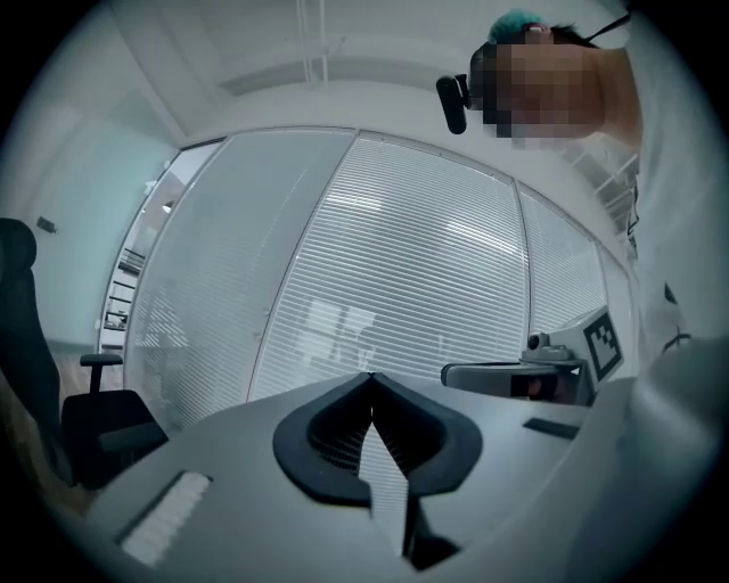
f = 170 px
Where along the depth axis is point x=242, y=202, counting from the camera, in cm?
Maybe 76cm.
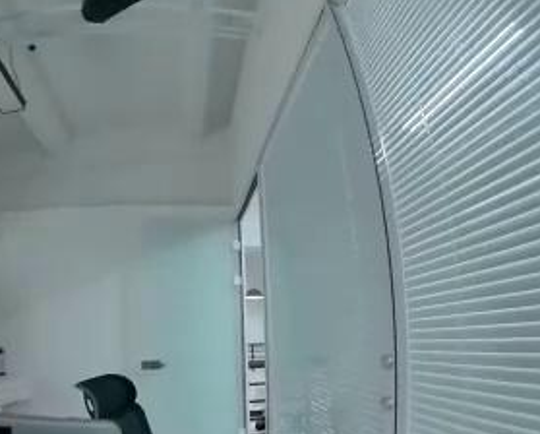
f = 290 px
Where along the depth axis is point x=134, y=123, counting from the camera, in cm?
Maybe 306cm.
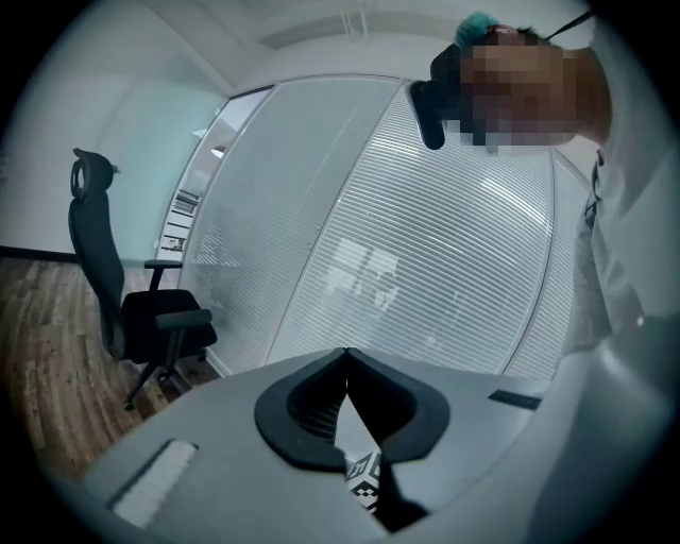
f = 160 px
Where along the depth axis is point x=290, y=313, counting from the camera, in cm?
Maybe 77cm.
